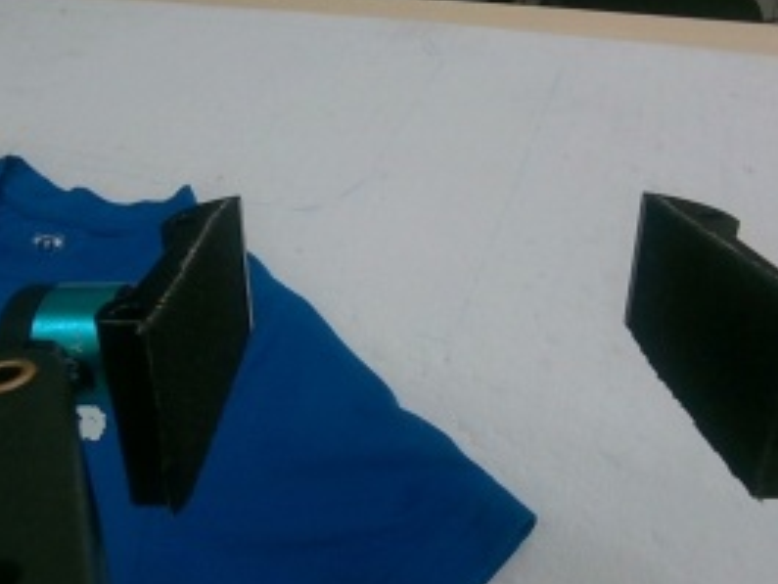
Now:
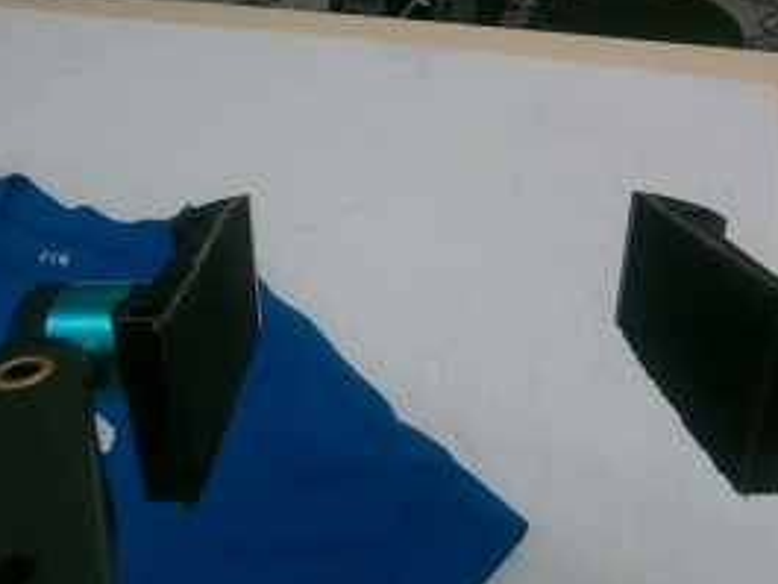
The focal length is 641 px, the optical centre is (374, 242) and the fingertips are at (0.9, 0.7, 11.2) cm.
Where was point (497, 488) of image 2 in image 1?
[504, 479]
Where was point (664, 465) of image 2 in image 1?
[683, 455]
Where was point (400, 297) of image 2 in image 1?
[404, 280]
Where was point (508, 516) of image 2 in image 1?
[516, 509]
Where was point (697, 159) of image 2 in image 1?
[716, 137]
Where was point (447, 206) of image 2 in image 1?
[454, 186]
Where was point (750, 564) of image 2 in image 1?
[773, 562]
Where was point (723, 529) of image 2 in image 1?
[745, 524]
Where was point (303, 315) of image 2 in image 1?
[302, 298]
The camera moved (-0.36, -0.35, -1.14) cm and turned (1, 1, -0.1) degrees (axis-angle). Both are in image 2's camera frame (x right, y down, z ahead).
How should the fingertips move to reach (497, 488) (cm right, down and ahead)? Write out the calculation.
Match in image 1: (504, 479)
Lens distortion: small
Corrected for the turn = (504, 479) rotated by (-1, -1, 0.1) degrees = (493, 491)
Parallax in x = 493 - 497 = -4 px, too small to triangulate
Estimated depth ~ 21.1 cm
Right of the camera = (x - centre x) * depth / focal length = (497 - 374) * 21.1 / 641 = 4.0 cm
Down from the camera = (y - centre y) * depth / focal length = (488 - 242) * 21.1 / 641 = 8.1 cm
From the fingertips = (right, down, depth) - fingertips = (4.0, 8.1, 21.1) - (0.9, 0.7, 11.2) = (3.1, 7.4, 9.9) cm
Between the fingers? no
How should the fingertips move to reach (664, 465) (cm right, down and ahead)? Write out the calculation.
Match in image 1: (683, 455)
Lens distortion: small
Corrected for the turn = (683, 455) rotated by (-1, -1, 0.1) degrees = (671, 466)
Parallax in x = 671 - 664 = 7 px, too small to triangulate
Estimated depth ~ 21.1 cm
Right of the camera = (x - centre x) * depth / focal length = (664 - 374) * 21.1 / 641 = 9.5 cm
Down from the camera = (y - centre y) * depth / focal length = (465 - 242) * 21.1 / 641 = 7.3 cm
From the fingertips = (right, down, depth) - fingertips = (9.5, 7.3, 21.1) - (0.9, 0.7, 11.2) = (8.6, 6.6, 9.9) cm
Between the fingers? no
